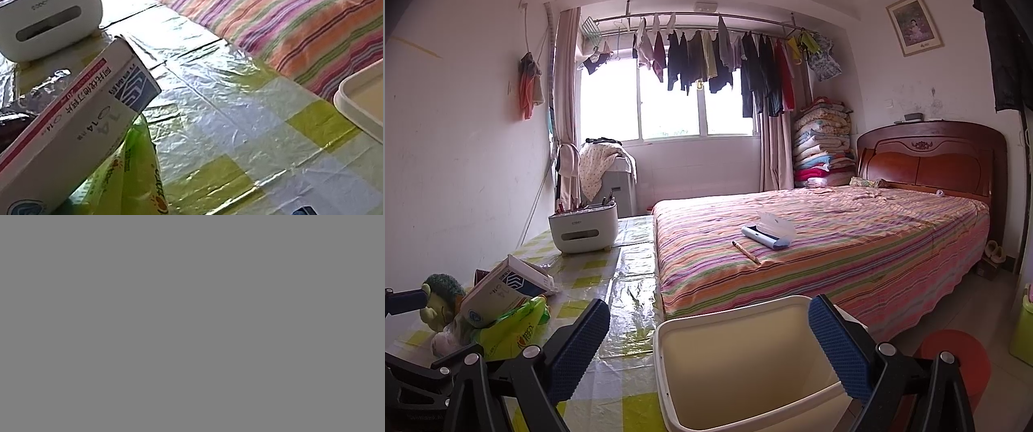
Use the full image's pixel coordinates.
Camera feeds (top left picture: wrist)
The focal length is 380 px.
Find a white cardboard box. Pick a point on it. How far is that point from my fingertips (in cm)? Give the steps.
Where the fingertips would meet: pixel (135, 210), depth: about 13.1 cm
White cardboard box: pixel (67, 139), depth: about 19.3 cm
Ahead = object depth - fingertip depth = 19.3 - 13.1 = 6.2 cm
Right of the fingertips: about -3.5 cm
Down from the fingertips: about -2.1 cm
Straight-line distance = sqrt(ahead^2 + right^2 + down^2) = sqrt(6.2^2 + (-3.5)^2 + (-2.1)^2) = 7.4 cm
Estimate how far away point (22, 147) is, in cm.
19.9
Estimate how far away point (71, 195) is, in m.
0.236
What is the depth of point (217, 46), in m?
0.449
